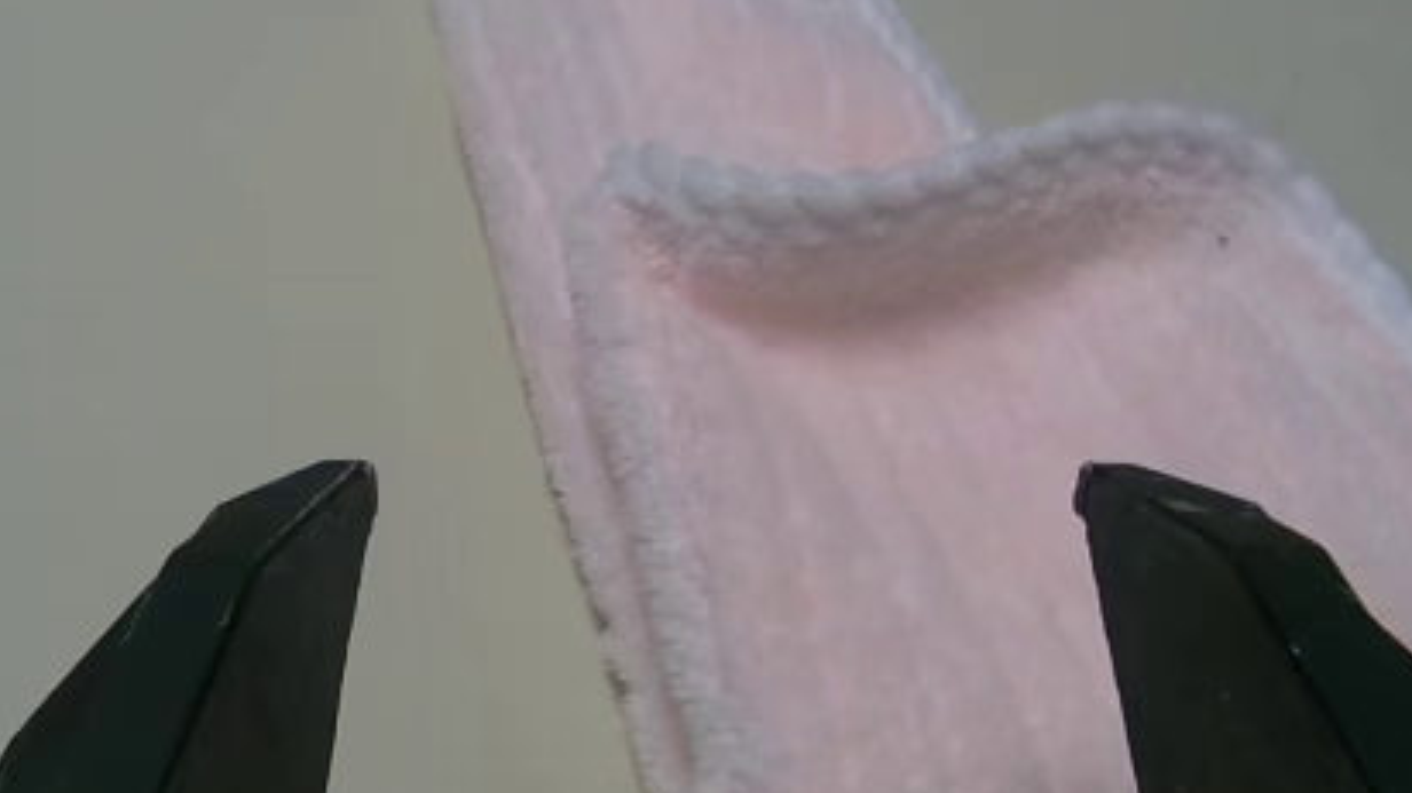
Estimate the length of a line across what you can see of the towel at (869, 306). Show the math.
Real size ~ 12.5 cm
Endpoints: (534, 408), (1304, 175)
Apparent size = sqrt((1304 - 534)**2 + (408 - 175)**2) = 804 px
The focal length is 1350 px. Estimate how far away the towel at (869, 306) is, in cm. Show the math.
Depth = focal length * real size / apparent size = 1350 * 12.5 / 804 = 21.0 cm
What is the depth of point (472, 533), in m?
0.208
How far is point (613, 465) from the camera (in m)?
0.203
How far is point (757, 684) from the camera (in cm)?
17.9
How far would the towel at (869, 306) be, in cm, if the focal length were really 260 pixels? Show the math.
Depth = focal length * real size / apparent size = 260 * 12.5 / 804 = 4.0 cm
